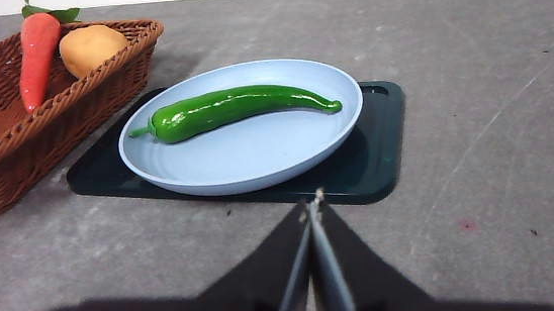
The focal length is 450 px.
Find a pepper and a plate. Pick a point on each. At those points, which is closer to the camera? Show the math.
Pepper: at (236, 110), depth ≈ 39.6 cm
Plate: at (254, 161), depth ≈ 35.6 cm
Compare the depths: 35.6 < 39.6
Closer to the camera: plate
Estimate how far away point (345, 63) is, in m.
0.489
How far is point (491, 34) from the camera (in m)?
0.493
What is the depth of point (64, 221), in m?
0.337
